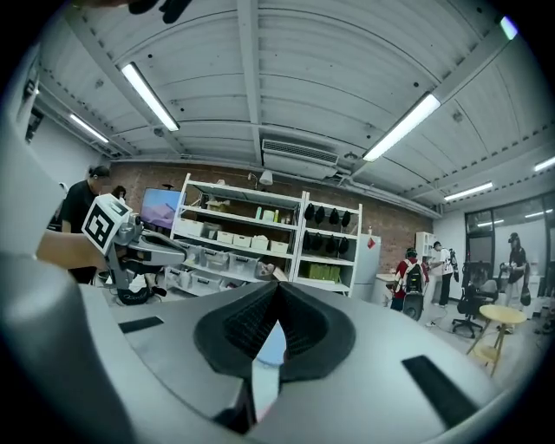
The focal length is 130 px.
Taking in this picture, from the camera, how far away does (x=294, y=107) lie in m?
1.475

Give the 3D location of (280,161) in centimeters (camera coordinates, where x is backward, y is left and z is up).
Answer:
(-231.3, -5.6, 100.7)

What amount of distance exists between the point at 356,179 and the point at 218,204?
3146 mm

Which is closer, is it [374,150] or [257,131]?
[374,150]

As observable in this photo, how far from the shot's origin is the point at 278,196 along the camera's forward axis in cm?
201.0

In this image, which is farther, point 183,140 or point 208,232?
point 183,140

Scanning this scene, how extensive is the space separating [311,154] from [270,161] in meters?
0.761

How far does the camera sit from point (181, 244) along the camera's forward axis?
1693mm

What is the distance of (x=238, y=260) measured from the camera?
1.802m

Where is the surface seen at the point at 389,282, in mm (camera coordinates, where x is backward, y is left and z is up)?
(-1965, -2208, -1294)

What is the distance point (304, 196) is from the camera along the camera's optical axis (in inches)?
79.83

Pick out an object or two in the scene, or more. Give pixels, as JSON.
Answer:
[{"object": "person", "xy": [411, 282]}]

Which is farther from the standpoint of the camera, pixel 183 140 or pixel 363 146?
pixel 183 140

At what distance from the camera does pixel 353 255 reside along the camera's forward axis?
1990mm

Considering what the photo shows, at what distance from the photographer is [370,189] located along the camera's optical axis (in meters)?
2.431

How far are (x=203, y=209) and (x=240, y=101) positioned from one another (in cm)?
169.1

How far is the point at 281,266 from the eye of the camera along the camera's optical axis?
7.962 ft

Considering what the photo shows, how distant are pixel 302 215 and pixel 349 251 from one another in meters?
1.119
